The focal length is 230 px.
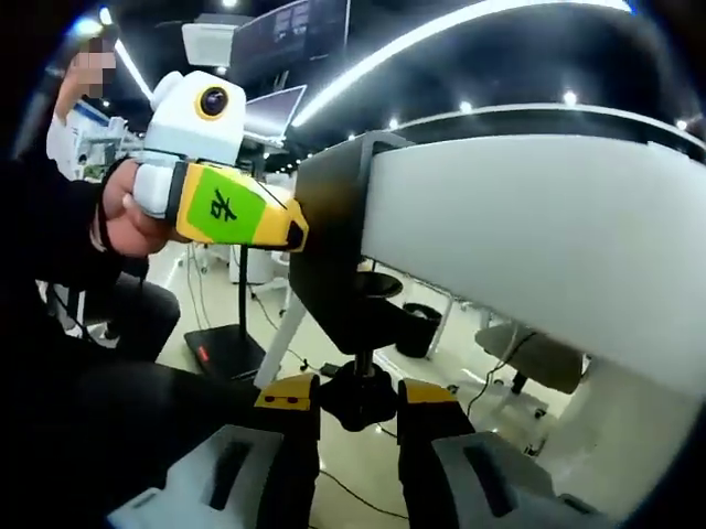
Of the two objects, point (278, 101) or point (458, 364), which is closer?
point (278, 101)

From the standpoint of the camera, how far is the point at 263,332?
1.26 m

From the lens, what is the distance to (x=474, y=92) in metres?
2.23

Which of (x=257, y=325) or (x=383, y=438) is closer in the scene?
(x=383, y=438)

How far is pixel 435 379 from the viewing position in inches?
44.78

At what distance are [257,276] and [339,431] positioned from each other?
1.50 m

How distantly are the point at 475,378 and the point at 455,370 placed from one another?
5.78 inches

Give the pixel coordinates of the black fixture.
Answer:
(348, 265)

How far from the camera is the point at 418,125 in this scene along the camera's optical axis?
11.910 ft

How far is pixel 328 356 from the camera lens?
1.20 metres

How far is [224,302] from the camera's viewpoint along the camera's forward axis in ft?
5.01

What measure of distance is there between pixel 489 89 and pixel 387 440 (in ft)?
11.82

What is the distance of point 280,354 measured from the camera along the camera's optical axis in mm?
716

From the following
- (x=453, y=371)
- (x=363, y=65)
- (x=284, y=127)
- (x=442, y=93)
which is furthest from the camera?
(x=442, y=93)

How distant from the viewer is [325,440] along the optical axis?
0.64 meters

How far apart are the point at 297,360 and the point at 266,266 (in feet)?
3.38

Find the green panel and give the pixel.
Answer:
[225,206]

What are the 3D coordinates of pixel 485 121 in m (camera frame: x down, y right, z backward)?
(-2.275, 1.930, -2.791)

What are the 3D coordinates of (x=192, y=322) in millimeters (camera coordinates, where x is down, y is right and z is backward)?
(350, -1053, -1122)
